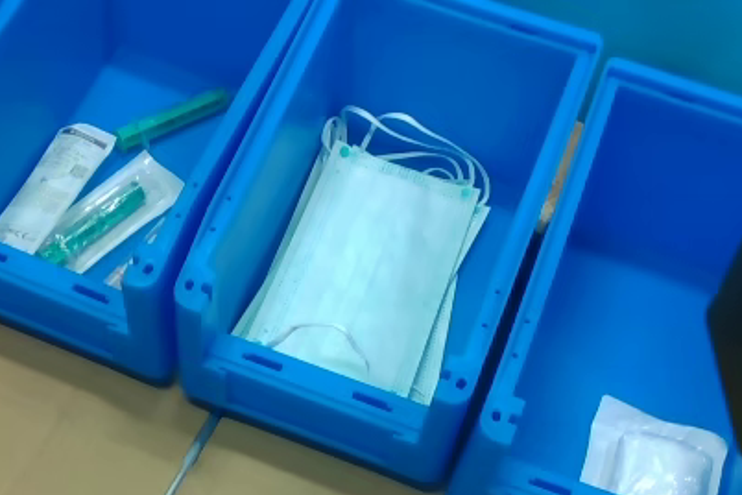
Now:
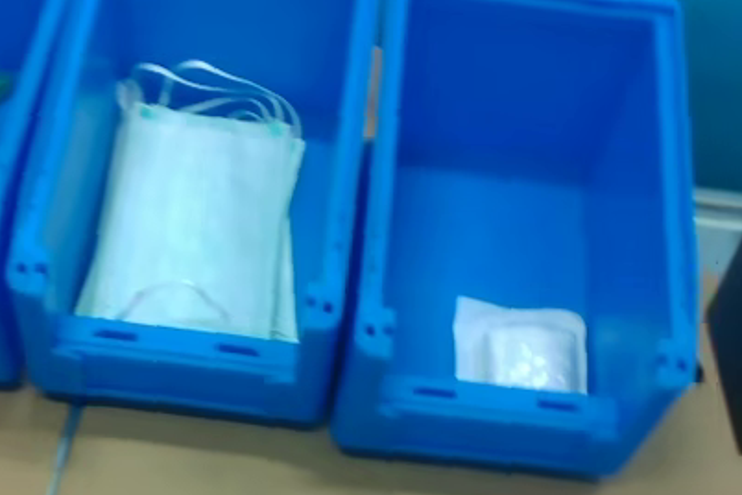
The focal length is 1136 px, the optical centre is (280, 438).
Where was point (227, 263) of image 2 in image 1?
[387, 312]
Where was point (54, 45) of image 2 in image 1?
[273, 80]
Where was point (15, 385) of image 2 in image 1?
[167, 384]
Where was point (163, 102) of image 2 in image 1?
[363, 146]
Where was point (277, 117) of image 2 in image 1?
[469, 179]
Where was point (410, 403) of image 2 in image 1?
[523, 492]
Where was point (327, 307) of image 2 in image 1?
[460, 383]
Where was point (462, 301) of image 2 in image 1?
[606, 400]
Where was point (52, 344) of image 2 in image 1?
[203, 357]
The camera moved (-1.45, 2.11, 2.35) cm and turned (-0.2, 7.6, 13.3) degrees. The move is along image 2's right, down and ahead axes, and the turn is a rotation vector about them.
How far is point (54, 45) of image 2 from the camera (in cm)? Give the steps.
In image 1: (273, 80)
Lens distortion: small
Corrected for the turn = (273, 80) rotated by (0.2, -7.6, -13.3) degrees = (38, 99)
Disparity in y = 99 - 45 = 54 px
Pixels from centre = 99 - 438 = -339 px
Depth = (focal length * move down - pixels from centre * move ahead) / disparity = (1136 * 2.11 - (-339) * 2.35) / 54 = (2396.96 - (-796.65)) / 54 = 3193.61 / 54 = 59.1 cm
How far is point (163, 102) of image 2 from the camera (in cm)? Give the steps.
In image 1: (363, 146)
Lens distortion: small
Corrected for the turn = (363, 146) rotated by (0.2, -7.6, -13.3) degrees = (143, 147)
Disparity in y = 147 - 102 = 45 px
Pixels from centre = 147 - 438 = -291 px
Depth = (focal length * move down - pixels from centre * move ahead) / disparity = (1136 * 2.11 - (-291) * 2.35) / 45 = (2396.96 - (-683.85)) / 45 = 3080.81 / 45 = 68.5 cm
